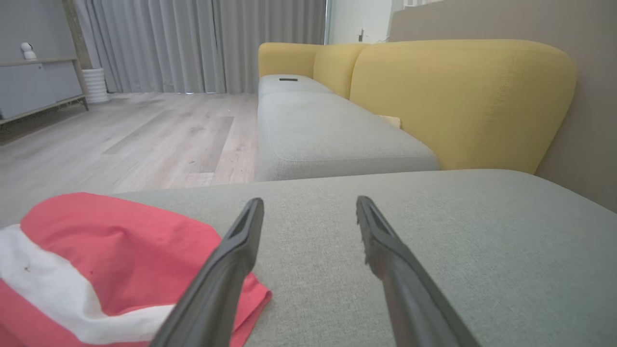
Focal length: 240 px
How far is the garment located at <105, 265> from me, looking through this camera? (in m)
0.178
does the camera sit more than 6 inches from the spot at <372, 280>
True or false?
True
